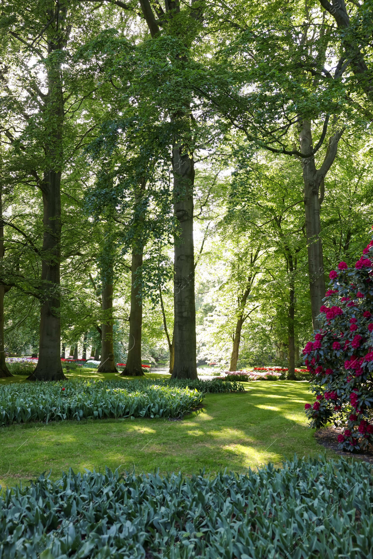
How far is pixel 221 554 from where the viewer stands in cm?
237

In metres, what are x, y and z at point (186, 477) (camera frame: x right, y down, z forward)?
(0.00, 2.05, 4.02)

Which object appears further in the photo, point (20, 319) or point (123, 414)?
point (20, 319)

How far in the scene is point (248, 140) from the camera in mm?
7977

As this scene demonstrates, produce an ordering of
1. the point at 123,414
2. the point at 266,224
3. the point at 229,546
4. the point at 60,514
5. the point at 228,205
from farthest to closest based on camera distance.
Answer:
1. the point at 266,224
2. the point at 228,205
3. the point at 123,414
4. the point at 60,514
5. the point at 229,546

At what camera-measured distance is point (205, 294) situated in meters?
27.0

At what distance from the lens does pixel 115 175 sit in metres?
9.37

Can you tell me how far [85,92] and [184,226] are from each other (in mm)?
4770

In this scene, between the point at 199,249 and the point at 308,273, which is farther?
the point at 199,249

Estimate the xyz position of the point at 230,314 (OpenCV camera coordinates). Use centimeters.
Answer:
(242, 196, 2142)

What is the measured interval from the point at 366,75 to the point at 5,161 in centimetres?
1028

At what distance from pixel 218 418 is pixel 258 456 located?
2.75 m

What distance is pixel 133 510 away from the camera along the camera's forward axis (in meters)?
2.96

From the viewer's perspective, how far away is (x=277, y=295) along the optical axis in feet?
60.8

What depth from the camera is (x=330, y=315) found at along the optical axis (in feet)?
19.2

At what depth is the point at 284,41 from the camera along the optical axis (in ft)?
29.6

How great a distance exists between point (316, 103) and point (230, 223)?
770 cm

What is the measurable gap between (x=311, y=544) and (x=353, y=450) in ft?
12.0

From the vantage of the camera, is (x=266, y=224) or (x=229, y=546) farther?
(x=266, y=224)

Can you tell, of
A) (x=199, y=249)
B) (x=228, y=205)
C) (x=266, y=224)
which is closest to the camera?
(x=228, y=205)

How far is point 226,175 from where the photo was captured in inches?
731

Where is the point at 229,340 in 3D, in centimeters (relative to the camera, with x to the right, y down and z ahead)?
(267, 380, 2397)

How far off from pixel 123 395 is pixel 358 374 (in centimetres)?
496
